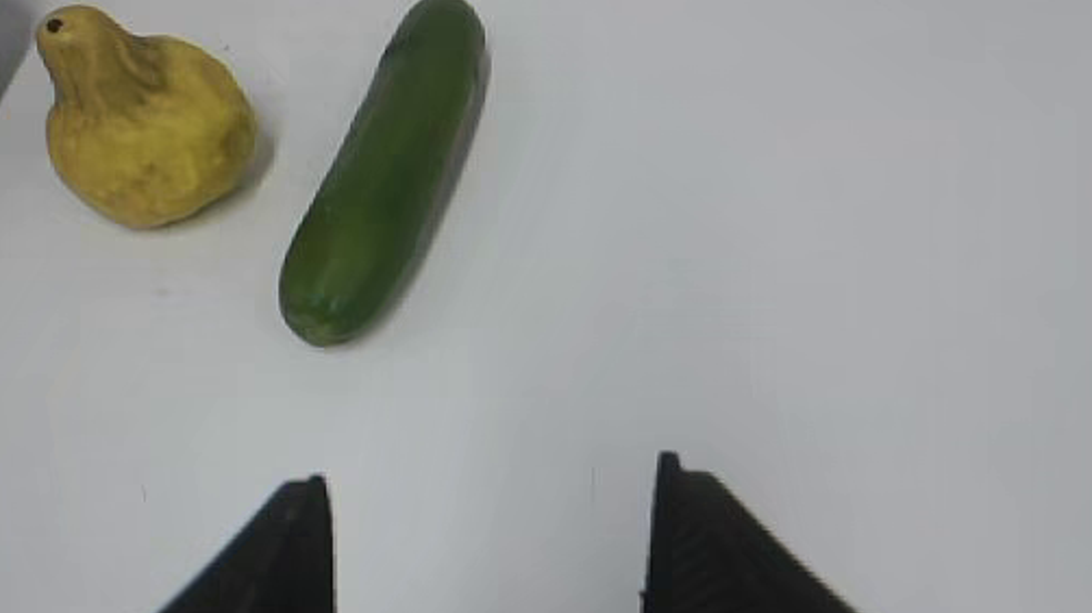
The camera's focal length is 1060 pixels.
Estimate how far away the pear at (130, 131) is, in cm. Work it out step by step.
True size ≈ 6.8 cm
Endpoints: (101, 212), (165, 38)
Apparent size = √((165 - 101)² + (212 - 38)²) = 185 px
Distance from the camera = focal length × true size / apparent size = 1060 × 6.8 / 185 = 39.0 cm
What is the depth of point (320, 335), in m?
0.37
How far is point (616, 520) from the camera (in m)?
0.35
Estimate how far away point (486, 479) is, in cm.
36.2
